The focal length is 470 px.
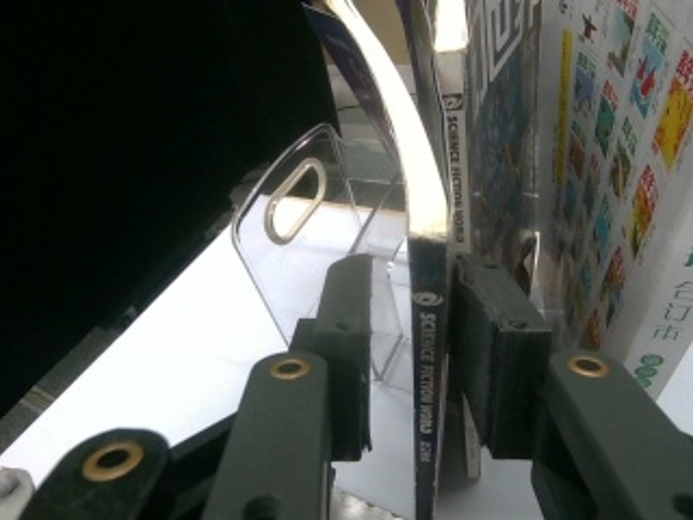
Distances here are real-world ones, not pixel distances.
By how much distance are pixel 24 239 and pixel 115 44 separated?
1.666 feet

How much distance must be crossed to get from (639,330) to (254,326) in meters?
0.35

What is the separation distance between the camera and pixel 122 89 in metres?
1.20

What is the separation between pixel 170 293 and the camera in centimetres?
50.7

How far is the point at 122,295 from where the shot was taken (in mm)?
1340

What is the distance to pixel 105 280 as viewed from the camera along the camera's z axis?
1278 mm

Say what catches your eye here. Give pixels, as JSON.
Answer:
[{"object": "upright magazine", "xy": [427, 326]}, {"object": "clear rack", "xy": [284, 206]}]

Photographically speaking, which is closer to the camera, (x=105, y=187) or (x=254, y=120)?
(x=105, y=187)

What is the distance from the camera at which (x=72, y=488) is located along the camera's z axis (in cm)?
5.3

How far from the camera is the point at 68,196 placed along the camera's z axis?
3.762 feet

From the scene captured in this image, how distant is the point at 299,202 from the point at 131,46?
1.08 m

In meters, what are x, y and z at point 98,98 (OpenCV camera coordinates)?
(-0.592, -0.387, 1.155)

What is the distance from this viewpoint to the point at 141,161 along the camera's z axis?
1.29m

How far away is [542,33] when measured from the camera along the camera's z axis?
0.26 meters

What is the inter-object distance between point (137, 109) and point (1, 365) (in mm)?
688

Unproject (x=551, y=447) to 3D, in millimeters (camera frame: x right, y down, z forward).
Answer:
(31, 29, 71)

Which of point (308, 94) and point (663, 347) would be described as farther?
point (308, 94)

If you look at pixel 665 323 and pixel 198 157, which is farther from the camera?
pixel 198 157
